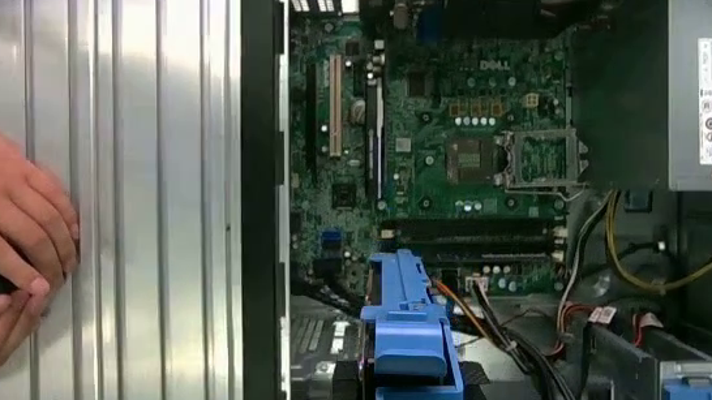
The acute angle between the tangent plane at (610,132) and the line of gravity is 1°.
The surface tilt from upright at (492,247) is 82°.
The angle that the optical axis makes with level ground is 88°.
